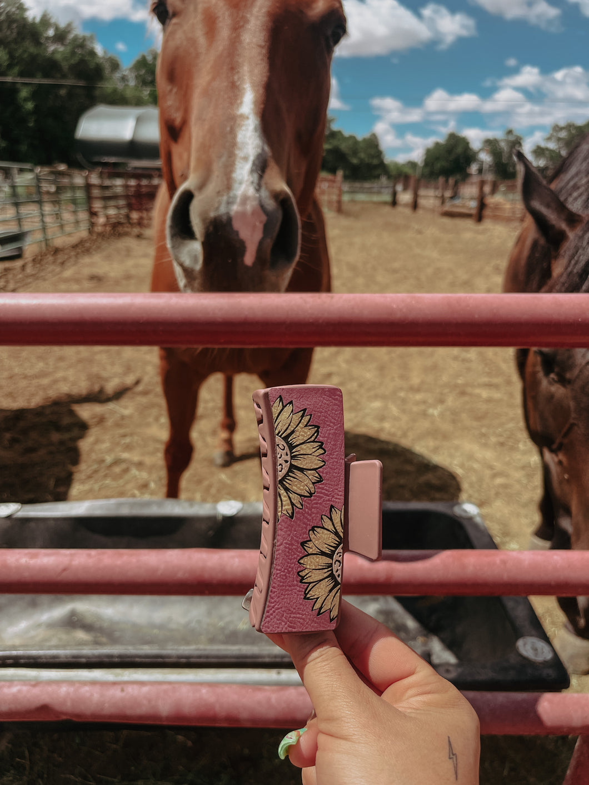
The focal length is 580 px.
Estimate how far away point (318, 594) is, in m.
0.242
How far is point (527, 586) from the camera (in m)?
0.332
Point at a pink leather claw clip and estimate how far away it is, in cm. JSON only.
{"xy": [309, 509], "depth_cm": 24.0}
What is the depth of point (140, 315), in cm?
31.4
